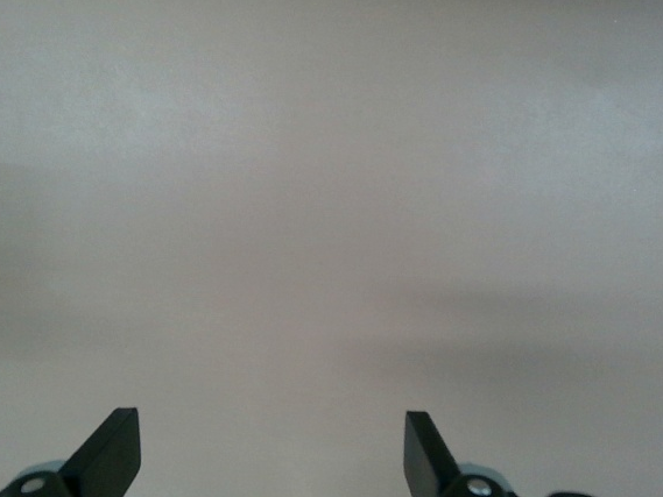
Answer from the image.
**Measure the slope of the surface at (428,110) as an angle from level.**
About 0°

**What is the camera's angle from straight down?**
About 8°

